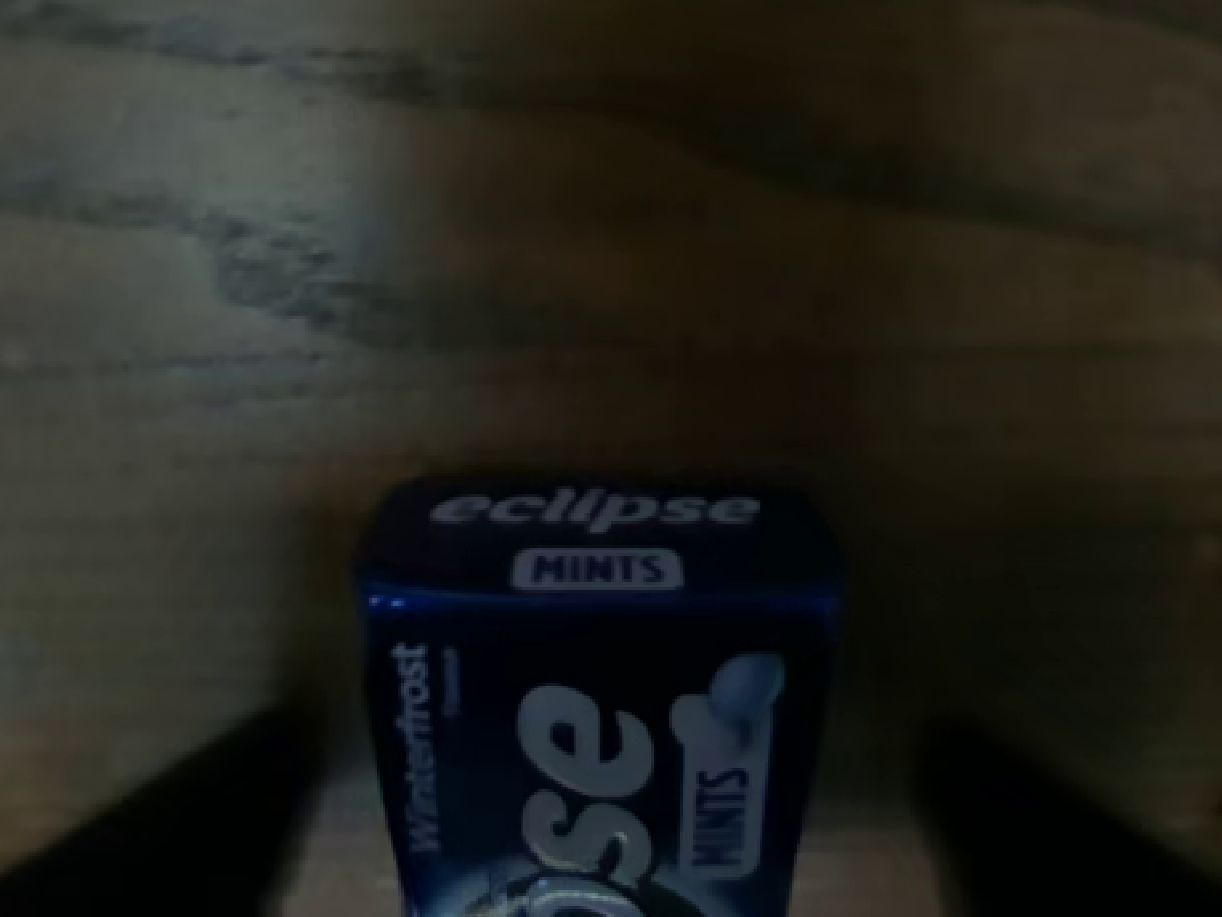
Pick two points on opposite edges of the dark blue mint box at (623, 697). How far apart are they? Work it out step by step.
Actual size ≈ 3.6 cm
Endpoints: (370, 697), (824, 697)
Size in pixels = 824 - 370 = 454 px
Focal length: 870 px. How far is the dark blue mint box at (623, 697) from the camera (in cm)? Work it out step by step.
Distance from the camera = focal length × actual size / size in pixels = 870 × 3.6 / 454 = 6.9 cm
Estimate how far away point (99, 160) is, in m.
0.077
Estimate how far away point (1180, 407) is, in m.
0.085
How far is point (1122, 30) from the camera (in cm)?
7.3
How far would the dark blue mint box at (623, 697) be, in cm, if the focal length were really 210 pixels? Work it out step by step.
Distance from the camera = focal length × actual size / size in pixels = 210 × 3.6 / 454 = 1.7 cm
